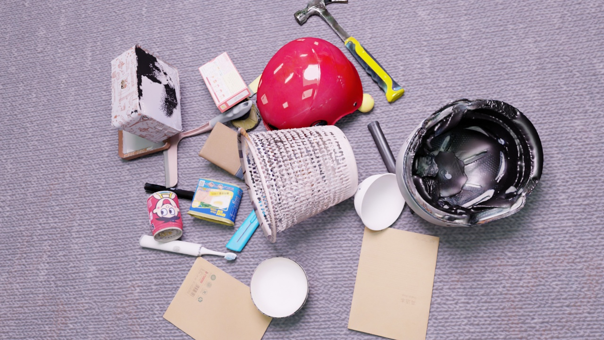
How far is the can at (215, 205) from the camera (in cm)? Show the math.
Opposite edges: (193, 196), (238, 208)
Real size parallel to the image plane ≈ 10.1 cm
Size in pixels = √((238 − 193)² + (208 − 196)²) = 47 px
Focal length ≈ 430 px
Distance from the camera = focal length × real size ÷ size in pixels = 430 × 10.1 ÷ 47 = 92.4 cm
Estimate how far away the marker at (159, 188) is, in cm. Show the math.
Opposite edges: (144, 186), (193, 196)
Real size parallel to the image plane ≈ 11.4 cm
Size in pixels = √((193 − 144)² + (196 − 186)²) = 50 px
Distance from the camera = focal length × real size ÷ size in pixels = 430 × 11.4 ÷ 50 = 98.0 cm
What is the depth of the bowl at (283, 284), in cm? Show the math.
Opposite edges: (279, 257), (279, 318)
Real size parallel to the image plane ≈ 12.2 cm
Size in pixels = 318 − 257 = 61 px
Distance from the camera = focal length × real size ÷ size in pixels = 430 × 12.2 ÷ 61 = 86.0 cm
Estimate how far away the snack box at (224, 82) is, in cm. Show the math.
Opposite edges: (210, 60), (237, 103)
Real size parallel to the image plane ≈ 11.4 cm
Size in pixels = √((237 − 210)² + (103 − 60)²) = 51 px
Distance from the camera = focal length × real size ÷ size in pixels = 430 × 11.4 ÷ 51 = 96.1 cm
